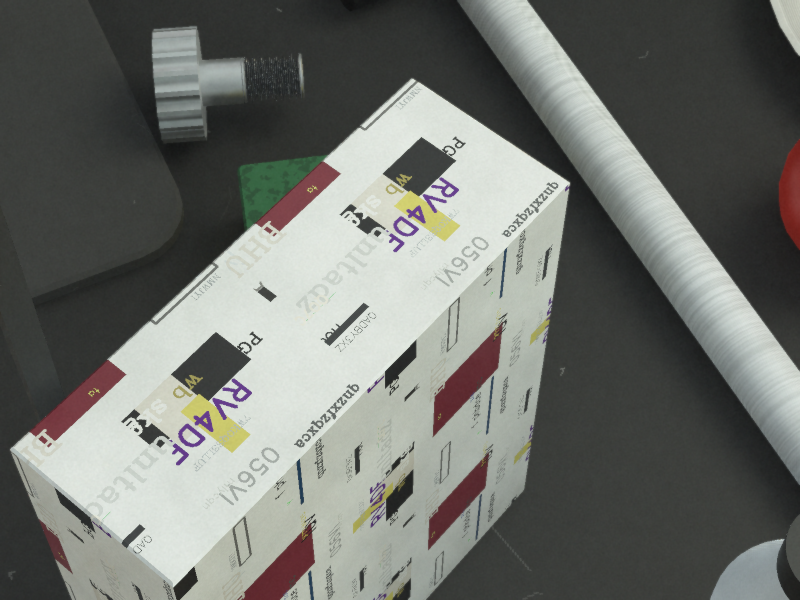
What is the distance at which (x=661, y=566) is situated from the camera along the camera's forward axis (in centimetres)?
64.4

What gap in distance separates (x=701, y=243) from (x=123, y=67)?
0.876 ft

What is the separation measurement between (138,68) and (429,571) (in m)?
0.280

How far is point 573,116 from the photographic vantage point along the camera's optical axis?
72.5 centimetres

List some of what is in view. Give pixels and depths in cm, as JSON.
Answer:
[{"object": "bolt", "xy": [209, 82], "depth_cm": 72.4}]

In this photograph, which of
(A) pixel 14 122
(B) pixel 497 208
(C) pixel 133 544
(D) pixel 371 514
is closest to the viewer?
(C) pixel 133 544

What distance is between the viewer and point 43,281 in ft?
2.288

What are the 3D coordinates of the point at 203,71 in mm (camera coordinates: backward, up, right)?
(-724, 96, -82)

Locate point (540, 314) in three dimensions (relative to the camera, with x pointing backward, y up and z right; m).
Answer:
(-0.542, -0.005, 0.044)

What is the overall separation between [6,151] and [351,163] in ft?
0.935

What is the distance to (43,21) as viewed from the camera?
769mm

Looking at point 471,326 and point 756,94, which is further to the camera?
point 756,94

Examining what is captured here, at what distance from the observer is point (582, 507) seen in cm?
65.7

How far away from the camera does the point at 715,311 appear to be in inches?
26.55

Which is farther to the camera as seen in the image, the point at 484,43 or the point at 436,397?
the point at 484,43

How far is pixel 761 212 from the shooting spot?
72.9cm

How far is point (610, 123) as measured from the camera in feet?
2.373

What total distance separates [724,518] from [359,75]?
25.6 centimetres
